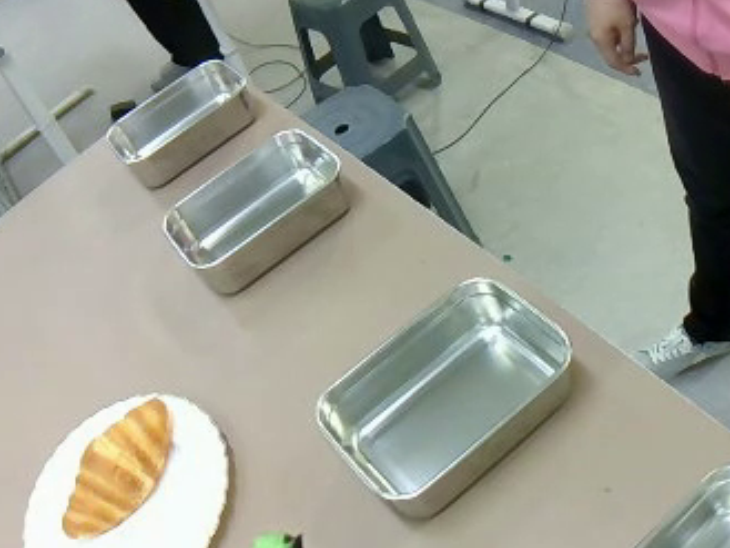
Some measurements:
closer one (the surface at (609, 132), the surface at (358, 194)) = the surface at (358, 194)
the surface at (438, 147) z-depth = 2342 millimetres
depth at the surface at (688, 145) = 1136 millimetres
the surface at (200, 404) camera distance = 742 millimetres
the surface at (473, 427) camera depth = 623 millimetres
